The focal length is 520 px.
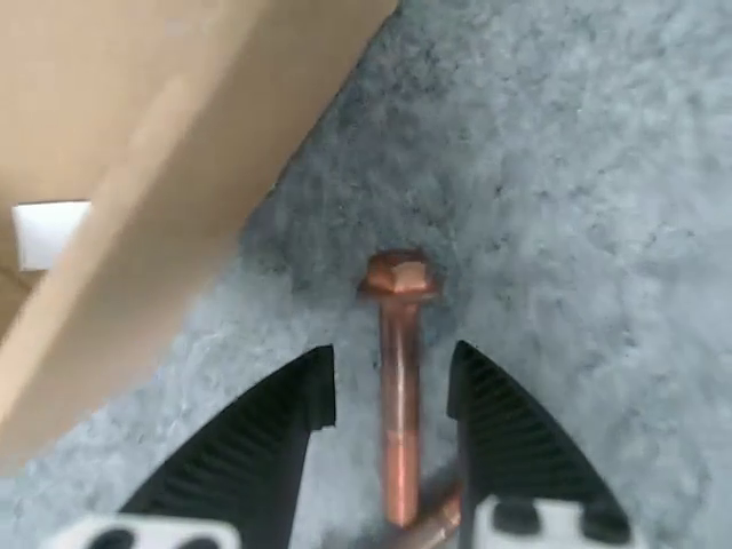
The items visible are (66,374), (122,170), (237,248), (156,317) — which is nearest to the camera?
(122,170)

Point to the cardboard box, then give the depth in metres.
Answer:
[126, 228], 0.074 metres

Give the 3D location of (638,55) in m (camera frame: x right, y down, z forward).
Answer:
(0.066, -0.052, 0.124)

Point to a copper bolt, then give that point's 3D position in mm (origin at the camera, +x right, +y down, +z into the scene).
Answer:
(399, 399), at (9, 32, 133)

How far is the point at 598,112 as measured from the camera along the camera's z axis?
12.7 cm

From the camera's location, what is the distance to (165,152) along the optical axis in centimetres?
7.1

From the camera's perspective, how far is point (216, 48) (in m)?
0.068

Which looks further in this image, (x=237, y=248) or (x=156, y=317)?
(x=237, y=248)

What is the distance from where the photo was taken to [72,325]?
0.080 metres

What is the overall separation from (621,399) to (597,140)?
6.8 centimetres

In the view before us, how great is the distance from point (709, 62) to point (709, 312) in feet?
0.201

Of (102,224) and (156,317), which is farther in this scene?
(156,317)

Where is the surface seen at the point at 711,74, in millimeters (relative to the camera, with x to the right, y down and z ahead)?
(83, -48, 123)

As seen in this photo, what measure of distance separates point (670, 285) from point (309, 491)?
0.372ft

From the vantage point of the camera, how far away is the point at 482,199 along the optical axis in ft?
0.436

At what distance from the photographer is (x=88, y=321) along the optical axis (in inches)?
3.36

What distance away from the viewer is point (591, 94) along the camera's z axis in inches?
4.98

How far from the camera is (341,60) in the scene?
0.374 ft

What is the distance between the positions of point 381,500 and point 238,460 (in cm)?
7.2
